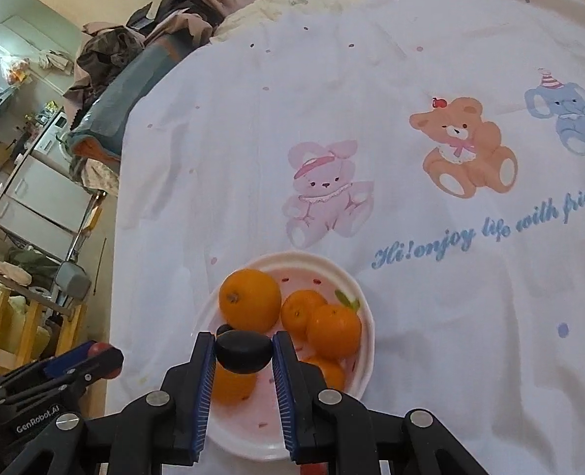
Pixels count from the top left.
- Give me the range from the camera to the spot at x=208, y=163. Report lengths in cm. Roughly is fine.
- It's roughly 47 centimeters from the lens.
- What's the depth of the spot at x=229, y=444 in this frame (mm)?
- It's roughly 214 millimeters from the lens.
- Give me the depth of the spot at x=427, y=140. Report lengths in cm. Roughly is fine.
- Somewhere near 29 centimeters.
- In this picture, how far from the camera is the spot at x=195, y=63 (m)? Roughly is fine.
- The spot at x=195, y=63 sits about 0.62 meters away.
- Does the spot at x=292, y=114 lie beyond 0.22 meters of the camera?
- yes
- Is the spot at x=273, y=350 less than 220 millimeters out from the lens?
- yes
